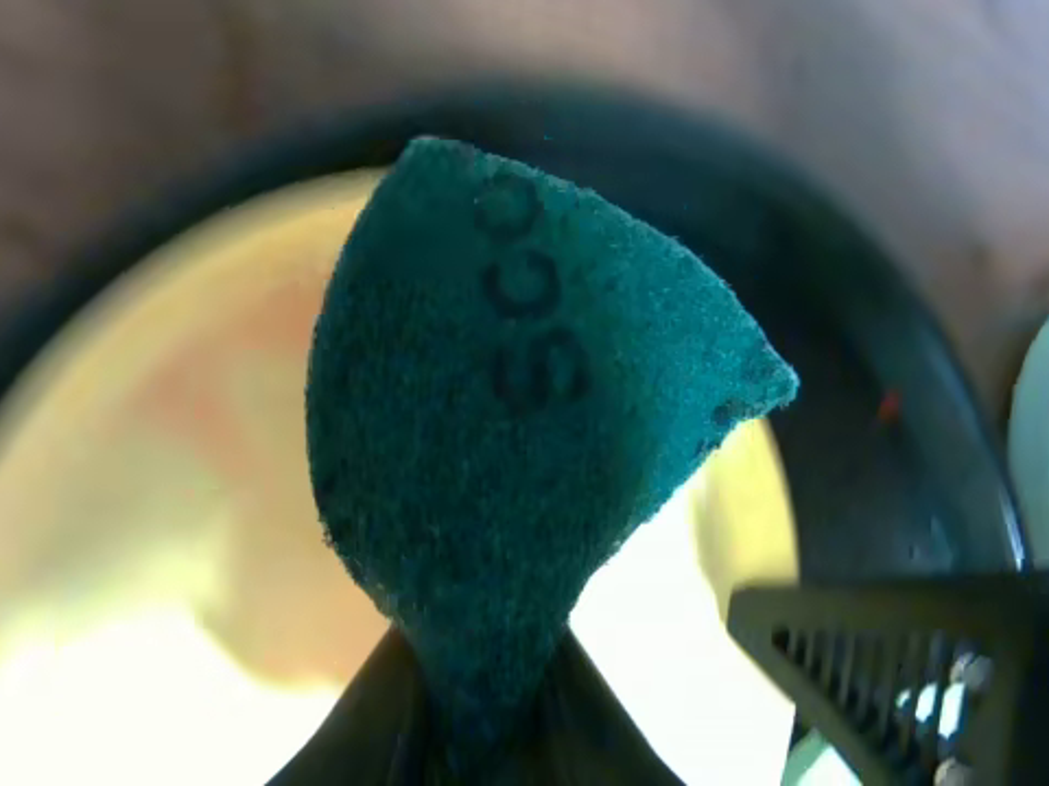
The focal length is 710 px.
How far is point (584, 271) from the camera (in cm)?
7.7
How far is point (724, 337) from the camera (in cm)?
8.1
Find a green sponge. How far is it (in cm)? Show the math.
Pixel: (545, 359)
Edges: (350, 572), (640, 223)
Size in the image = √((640 - 350)² + (572 - 223)²) = 454 px
Physical size ≈ 5.0 cm
Depth = focal length · physical size / size in the image = 710 · 5.0 / 454 = 7.8 cm
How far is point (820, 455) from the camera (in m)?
0.232
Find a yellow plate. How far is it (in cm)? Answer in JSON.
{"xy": [140, 625], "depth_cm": 12.7}
